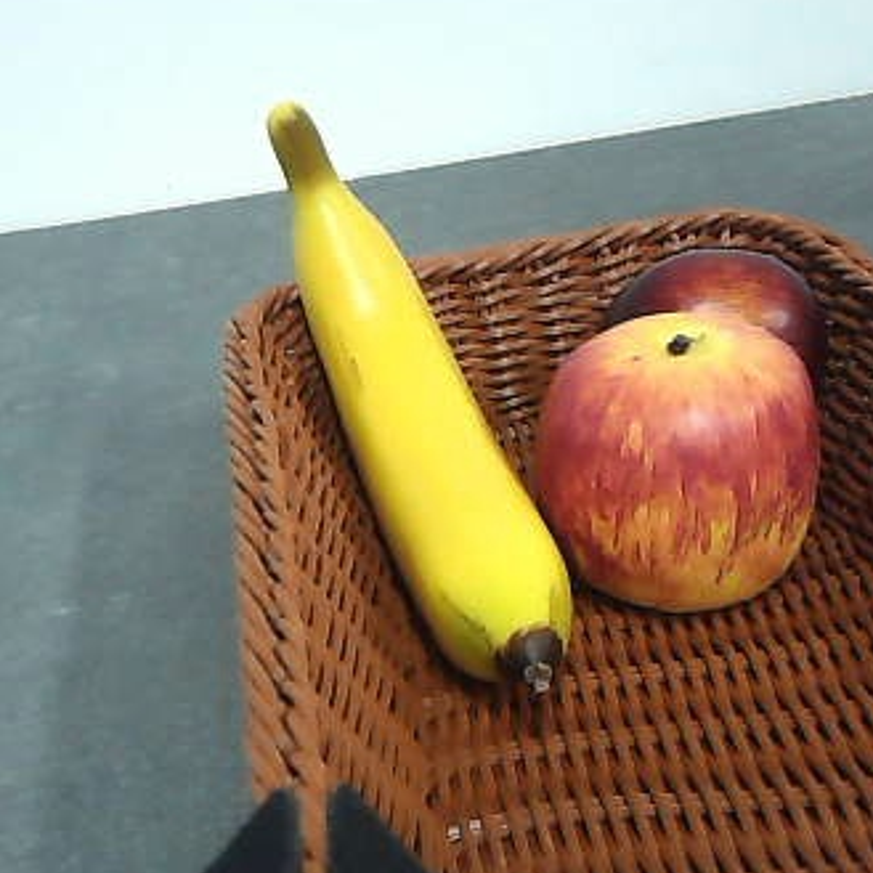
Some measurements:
Q1. Which way should the wrist shift in the image, right or left, to go from hovering above the darker red fruit at x=725, y=290 to hovering above the yellow banana?
A. left
B. right
A1. A

Q2. Which half of the photo should I crop off to keep the darker red fruit at x=725, y=290, right or left?
A. left
B. right
A2. A

Q3. If detections are sorted by top-left-origin y in descending order, which comes first, the red apple or the darker red fruit at x=725, y=290?
A. the darker red fruit
B. the red apple
A3. B

Q4. If the camera photo were rotated 180 degrees, which side of the yellow banana would the red apple appear on: left or right?
A. left
B. right
A4. A

